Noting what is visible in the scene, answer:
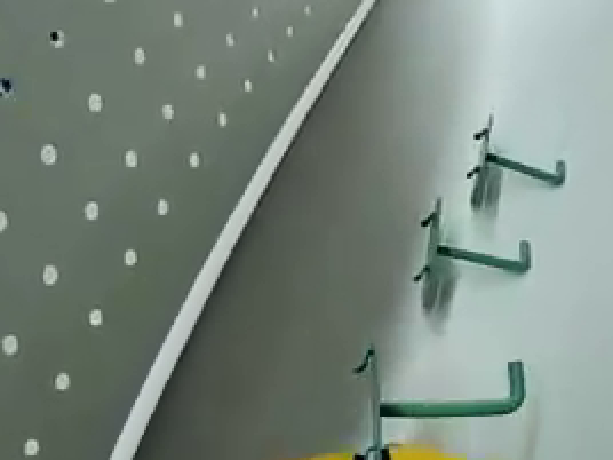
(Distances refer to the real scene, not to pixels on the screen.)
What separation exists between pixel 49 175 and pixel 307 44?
0.608 ft

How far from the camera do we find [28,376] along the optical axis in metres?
0.130

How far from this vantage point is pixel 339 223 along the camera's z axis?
22.1 centimetres

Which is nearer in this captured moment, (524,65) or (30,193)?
(30,193)

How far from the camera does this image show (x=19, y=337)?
0.415 feet

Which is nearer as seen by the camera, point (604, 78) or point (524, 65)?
point (604, 78)

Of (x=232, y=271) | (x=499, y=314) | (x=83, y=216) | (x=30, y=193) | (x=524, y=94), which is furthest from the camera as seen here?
(x=524, y=94)

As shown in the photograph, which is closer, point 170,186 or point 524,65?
point 170,186

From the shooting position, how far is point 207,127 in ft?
0.662

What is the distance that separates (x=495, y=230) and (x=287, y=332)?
97 millimetres

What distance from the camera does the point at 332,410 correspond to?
0.544ft

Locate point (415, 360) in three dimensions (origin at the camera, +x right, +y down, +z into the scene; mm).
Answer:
(39, 48, 169)

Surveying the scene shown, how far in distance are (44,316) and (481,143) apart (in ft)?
0.637

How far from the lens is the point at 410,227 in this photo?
20.8cm

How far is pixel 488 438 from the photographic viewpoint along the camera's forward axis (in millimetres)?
143

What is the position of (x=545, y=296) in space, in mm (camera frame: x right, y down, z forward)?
(91, 26, 169)

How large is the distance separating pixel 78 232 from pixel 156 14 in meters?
0.083

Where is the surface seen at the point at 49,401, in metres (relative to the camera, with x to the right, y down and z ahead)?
(-0.087, 0.056, 0.138)

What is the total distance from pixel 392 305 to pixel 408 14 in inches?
9.59

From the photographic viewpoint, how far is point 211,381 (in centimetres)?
18.6

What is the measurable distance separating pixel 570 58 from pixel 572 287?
0.552 feet

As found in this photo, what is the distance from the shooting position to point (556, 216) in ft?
0.621

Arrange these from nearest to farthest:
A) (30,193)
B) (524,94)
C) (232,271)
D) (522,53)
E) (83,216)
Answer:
(30,193) → (83,216) → (232,271) → (524,94) → (522,53)
